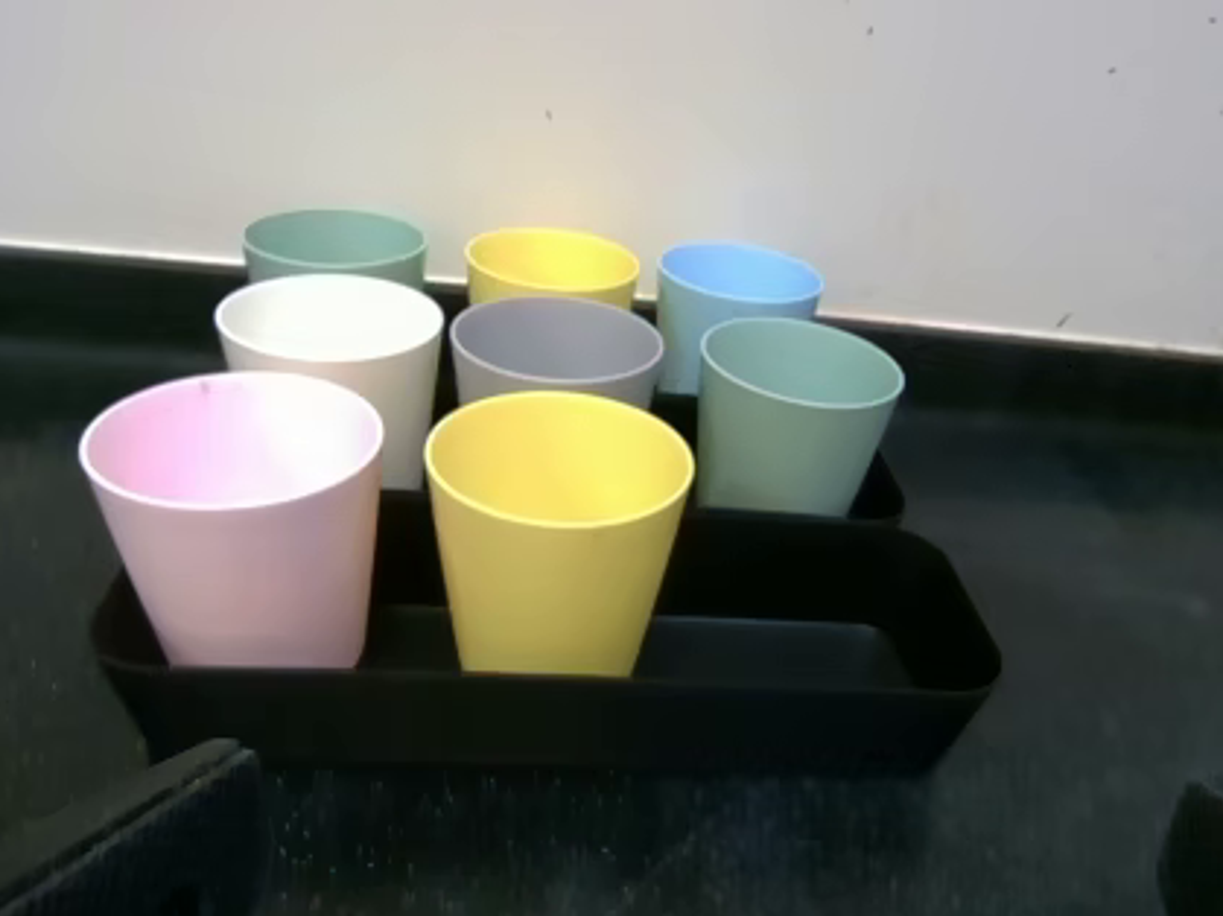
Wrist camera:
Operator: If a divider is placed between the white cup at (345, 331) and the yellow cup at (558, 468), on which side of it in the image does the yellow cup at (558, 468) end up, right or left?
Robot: right
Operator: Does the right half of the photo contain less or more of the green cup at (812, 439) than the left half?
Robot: more
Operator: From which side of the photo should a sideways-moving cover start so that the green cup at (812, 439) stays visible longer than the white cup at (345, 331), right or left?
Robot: left
